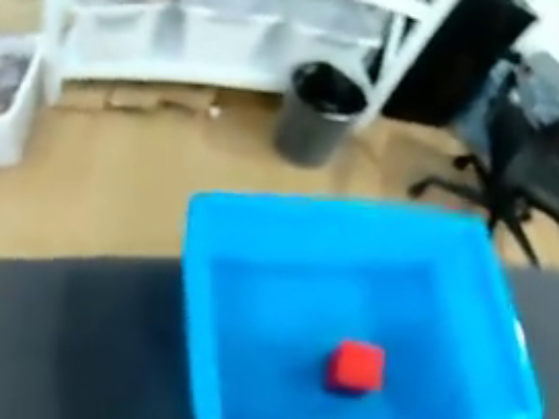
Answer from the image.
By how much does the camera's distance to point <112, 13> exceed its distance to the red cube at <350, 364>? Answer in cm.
~81.5 cm

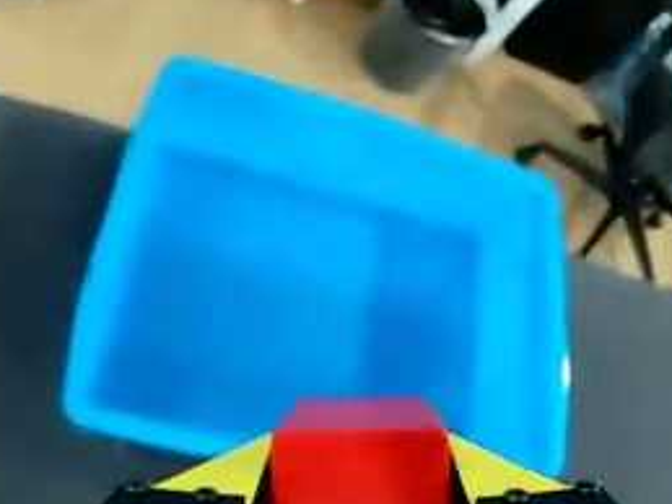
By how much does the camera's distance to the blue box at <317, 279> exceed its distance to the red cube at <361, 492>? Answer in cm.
~20.4 cm

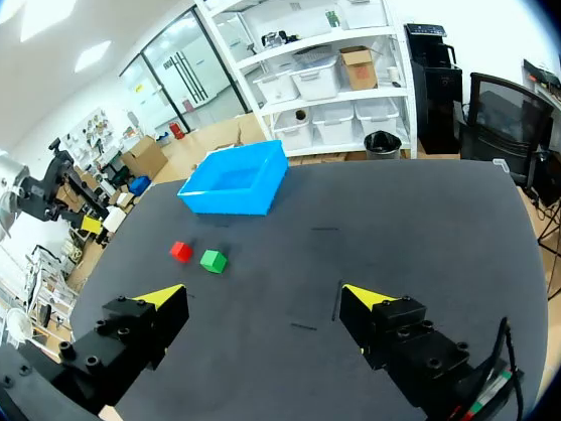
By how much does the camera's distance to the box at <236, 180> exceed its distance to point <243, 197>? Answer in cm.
~15.4 cm

